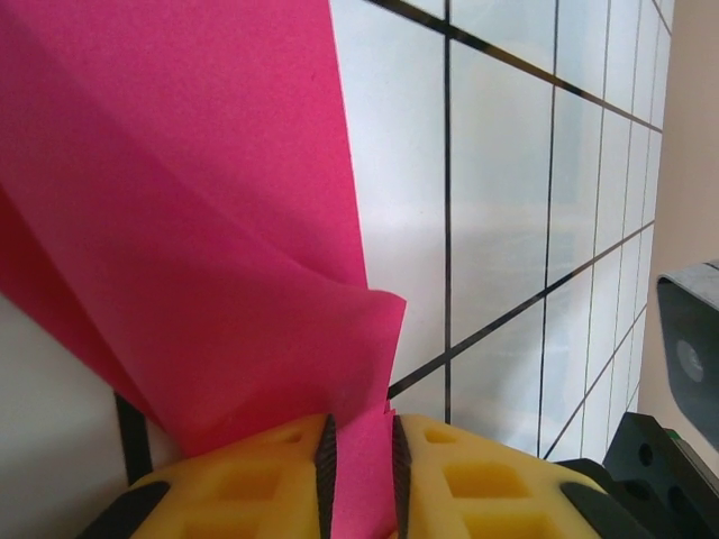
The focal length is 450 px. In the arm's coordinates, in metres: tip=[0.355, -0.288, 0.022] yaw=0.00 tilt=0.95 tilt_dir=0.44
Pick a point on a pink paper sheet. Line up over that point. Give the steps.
Pink paper sheet: pixel (178, 207)
Going straight down, the gripper lands at: (345, 426)
Offset right in the picture ≈ -0.036 m
Offset up in the picture ≈ 0.047 m
Picture right, in the arm's axes = (cos(yaw), sin(yaw)) = (cos(0.00), sin(0.00)) = (1.000, 0.000)
Picture up, in the arm's axes = (-sin(yaw), cos(yaw)) = (0.000, 1.000)
Move = offset right · picture right + offset up · picture up = -0.036 · (1.000, 0.000) + 0.047 · (0.000, 1.000) = (-0.036, 0.047) m
Goal = tip + move = (0.355, -0.288) + (-0.036, 0.047) = (0.319, -0.241) m
Distance to move = √((-0.036)² + 0.047²) = 0.059 m
Lined up before the move (within 0.02 m)? 0.059 ≥ 0.02, so no
